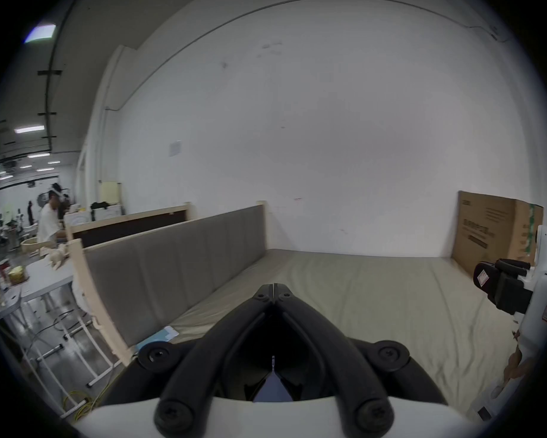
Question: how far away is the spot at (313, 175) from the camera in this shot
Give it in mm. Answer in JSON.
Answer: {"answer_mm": 1131}

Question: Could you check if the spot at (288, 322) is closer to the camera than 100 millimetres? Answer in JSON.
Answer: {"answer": true}

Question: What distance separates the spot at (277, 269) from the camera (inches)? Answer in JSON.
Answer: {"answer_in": 38.2}

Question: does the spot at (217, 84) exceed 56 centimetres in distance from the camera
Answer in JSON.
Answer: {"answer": true}

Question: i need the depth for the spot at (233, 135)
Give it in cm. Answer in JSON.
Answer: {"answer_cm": 129.9}

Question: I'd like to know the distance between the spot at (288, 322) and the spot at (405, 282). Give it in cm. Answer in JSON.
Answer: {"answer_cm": 93.9}

